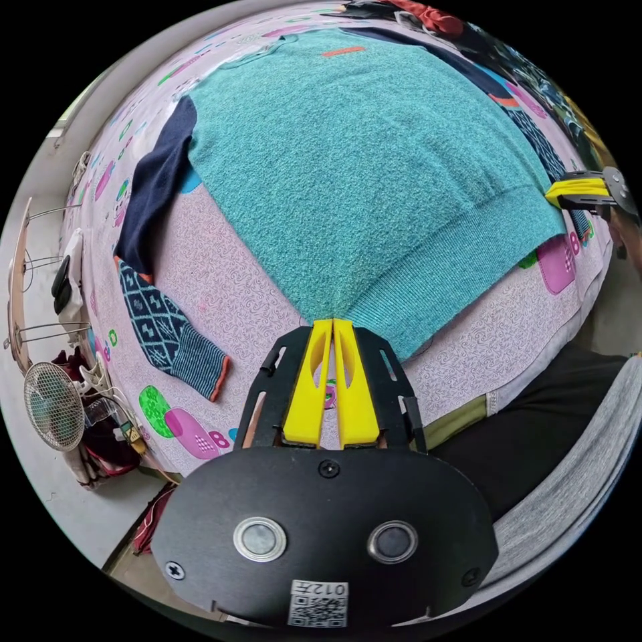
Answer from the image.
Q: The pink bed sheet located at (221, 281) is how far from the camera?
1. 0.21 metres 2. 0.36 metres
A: 1
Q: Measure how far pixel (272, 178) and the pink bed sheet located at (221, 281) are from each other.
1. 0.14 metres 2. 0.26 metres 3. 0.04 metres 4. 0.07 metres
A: 1
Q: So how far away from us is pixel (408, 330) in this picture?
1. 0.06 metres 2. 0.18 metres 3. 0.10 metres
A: 2
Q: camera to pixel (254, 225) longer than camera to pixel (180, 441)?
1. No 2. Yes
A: 1
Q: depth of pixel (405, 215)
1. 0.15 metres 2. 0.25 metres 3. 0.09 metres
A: 1
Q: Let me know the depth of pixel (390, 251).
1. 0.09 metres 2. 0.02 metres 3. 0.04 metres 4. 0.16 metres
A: 4
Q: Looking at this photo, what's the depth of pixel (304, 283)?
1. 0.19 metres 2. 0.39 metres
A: 1
